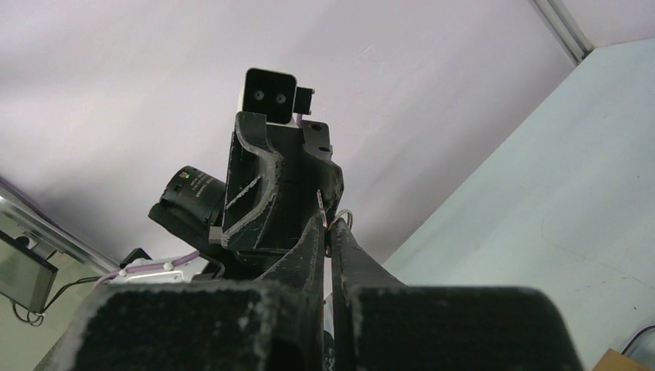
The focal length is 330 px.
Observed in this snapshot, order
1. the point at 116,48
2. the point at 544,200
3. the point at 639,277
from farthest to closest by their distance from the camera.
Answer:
the point at 116,48
the point at 544,200
the point at 639,277

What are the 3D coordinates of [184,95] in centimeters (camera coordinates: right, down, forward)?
(-28.3, -17.8, 64.5)

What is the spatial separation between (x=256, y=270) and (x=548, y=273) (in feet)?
1.184

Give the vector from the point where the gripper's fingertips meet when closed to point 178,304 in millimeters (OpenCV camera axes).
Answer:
(-15, -5, -116)

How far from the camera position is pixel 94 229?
0.692 metres

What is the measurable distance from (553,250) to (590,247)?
0.042m

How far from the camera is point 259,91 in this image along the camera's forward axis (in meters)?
0.273

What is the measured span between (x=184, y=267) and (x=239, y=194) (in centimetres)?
23.6

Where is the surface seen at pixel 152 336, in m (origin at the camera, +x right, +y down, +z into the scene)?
(-0.017, 0.014, 0.032)

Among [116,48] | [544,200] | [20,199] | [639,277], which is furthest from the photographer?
[20,199]

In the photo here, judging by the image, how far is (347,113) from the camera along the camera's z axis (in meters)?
0.695

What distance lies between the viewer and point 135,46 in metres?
0.612

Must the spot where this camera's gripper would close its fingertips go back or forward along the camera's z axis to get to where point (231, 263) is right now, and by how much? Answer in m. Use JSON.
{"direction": "forward", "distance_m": 0.169}

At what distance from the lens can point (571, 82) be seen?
64.8cm

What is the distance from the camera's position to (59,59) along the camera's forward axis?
60.2 cm

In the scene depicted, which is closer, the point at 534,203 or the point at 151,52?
the point at 534,203

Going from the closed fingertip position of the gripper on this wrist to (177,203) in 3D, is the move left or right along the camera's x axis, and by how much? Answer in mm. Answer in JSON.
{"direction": "left", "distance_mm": 132}

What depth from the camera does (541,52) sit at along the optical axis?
2.343ft

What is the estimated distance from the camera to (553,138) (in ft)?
1.891

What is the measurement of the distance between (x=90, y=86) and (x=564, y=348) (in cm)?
78.3

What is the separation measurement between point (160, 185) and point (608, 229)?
748mm

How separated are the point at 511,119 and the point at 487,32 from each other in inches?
7.74

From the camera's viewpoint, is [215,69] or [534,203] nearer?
[534,203]

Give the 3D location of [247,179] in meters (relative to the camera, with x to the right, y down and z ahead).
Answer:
(-0.053, -0.005, 0.214)

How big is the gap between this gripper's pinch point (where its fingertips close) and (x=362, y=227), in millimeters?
625

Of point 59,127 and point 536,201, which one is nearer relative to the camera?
point 536,201

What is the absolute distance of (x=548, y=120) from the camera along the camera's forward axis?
0.622 meters
